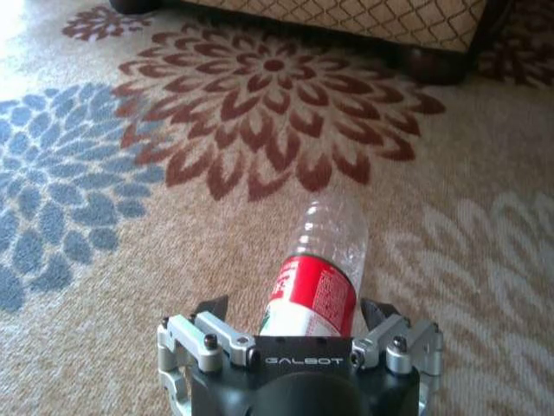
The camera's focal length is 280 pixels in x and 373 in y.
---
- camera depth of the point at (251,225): 309 millimeters.
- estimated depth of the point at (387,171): 355 millimeters.
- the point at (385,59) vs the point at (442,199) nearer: The point at (442,199).
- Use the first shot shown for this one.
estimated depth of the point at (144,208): 326 millimeters.
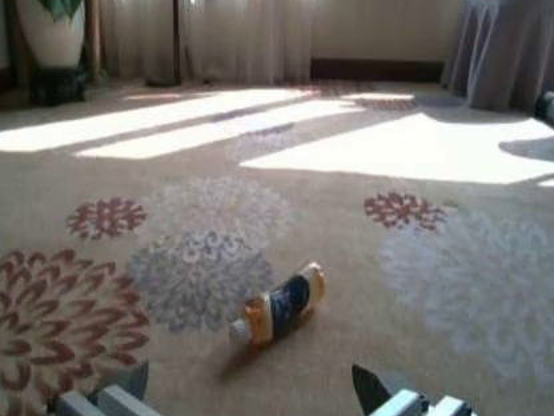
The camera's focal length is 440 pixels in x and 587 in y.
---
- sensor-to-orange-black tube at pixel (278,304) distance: 753 millimeters.
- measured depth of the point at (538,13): 2097 millimeters.
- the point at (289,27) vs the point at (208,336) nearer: The point at (208,336).
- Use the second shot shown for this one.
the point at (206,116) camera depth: 1969 millimeters.
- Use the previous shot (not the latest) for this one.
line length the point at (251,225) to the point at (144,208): 129 millimeters.
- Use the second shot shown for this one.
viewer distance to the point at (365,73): 2755 millimeters.
